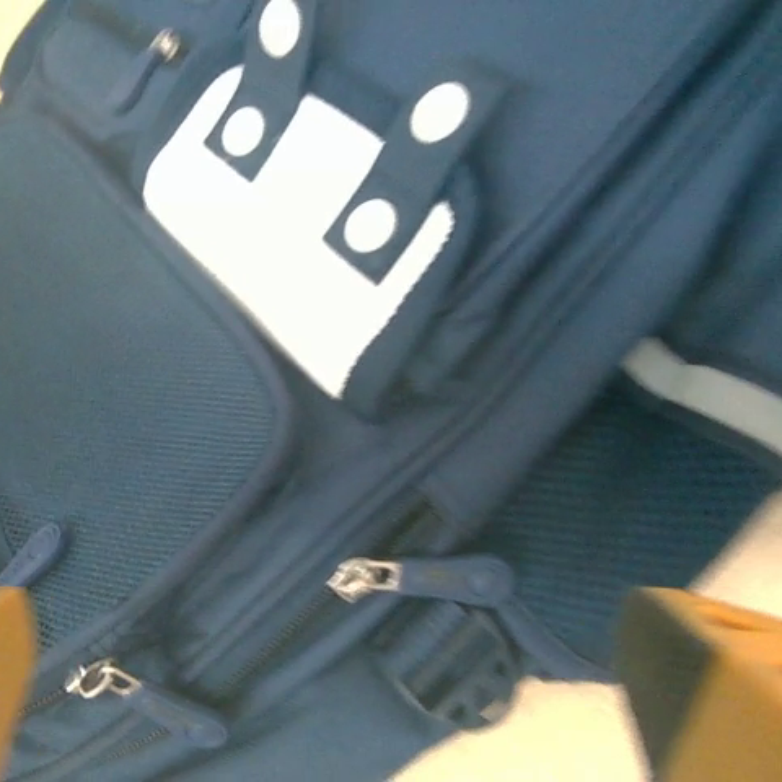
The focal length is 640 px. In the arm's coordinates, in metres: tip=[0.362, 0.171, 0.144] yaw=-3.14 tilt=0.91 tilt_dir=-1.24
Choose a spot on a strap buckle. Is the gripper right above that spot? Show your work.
Strap buckle: at (447, 668)
Where the gripper would land: (451, 627)
Offset right in the image: about -0.002 m
Offset up in the image: about -0.010 m
Image right, in the arm's axes = (cos(yaw), sin(yaw)) = (cos(-3.14), sin(-3.14)) = (-1.000, -0.002)
Image up, in the arm's axes = (-sin(yaw), cos(yaw)) = (0.002, -1.000)
Move = offset right * image right + offset up * image up = -0.002 * (-1.000, -0.002) + (-0.010) * (0.002, -1.000) = (0.002, 0.010) m
Target = tip + move = (0.362, 0.171) + (0.002, 0.010) = (0.364, 0.181) m
Length of the move = sqrt(0.002^2 + 0.010^2) = 0.010 m
Lined up (within 0.02 m)? 0.010 < 0.02, so yes
